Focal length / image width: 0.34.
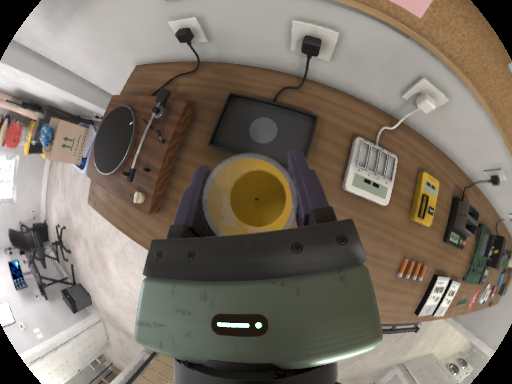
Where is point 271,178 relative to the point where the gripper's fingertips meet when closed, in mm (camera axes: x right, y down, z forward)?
(16, 0, 15)

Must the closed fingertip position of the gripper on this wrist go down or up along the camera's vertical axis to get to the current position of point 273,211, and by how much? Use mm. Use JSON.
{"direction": "down", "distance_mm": 27}

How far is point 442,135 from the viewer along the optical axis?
9.89 inches

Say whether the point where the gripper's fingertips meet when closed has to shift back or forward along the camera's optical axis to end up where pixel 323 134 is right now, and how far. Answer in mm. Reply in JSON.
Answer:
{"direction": "forward", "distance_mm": 217}

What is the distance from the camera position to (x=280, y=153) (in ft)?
1.131

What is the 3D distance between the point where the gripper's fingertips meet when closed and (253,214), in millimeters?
35

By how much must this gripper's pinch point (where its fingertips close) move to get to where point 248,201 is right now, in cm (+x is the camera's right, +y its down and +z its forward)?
(-0.3, 1.9, 1.7)

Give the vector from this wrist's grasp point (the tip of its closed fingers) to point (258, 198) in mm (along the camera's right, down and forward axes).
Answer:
(5, 17, 16)

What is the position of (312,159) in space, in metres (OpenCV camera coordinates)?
(0.120, -0.069, 0.351)

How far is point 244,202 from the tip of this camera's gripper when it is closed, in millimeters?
27

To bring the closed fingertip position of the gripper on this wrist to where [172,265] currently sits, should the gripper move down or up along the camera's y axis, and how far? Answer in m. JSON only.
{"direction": "down", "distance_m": 0.042}

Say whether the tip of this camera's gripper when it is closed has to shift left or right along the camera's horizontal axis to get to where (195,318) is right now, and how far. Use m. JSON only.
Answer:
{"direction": "left", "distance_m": 0.018}

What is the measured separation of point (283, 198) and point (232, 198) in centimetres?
4.4

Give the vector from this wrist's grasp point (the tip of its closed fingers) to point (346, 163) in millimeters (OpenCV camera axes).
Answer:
(202, -51, 211)

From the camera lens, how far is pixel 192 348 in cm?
3.9

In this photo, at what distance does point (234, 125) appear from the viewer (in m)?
0.357

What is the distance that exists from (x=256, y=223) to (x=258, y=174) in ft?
0.138

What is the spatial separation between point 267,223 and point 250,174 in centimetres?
4.4

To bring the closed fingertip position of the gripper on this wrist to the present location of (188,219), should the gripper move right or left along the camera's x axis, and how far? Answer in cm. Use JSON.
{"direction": "left", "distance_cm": 3.3}

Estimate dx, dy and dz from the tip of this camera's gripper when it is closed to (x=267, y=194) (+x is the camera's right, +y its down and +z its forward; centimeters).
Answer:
(1.3, 1.3, 1.5)
